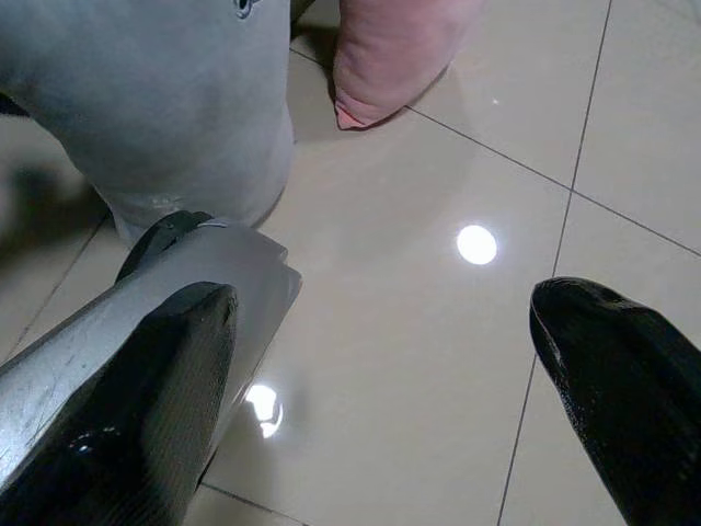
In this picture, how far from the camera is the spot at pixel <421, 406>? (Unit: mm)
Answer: ~539mm
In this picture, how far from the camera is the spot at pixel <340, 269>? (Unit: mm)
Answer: ~567mm
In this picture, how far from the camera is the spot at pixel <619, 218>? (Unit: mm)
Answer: ~728mm
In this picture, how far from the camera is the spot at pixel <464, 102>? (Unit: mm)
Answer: ~723mm
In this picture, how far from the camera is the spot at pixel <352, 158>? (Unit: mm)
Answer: ~625mm
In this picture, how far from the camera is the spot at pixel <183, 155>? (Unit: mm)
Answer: ~347mm
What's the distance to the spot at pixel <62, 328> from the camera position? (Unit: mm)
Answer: ~137mm
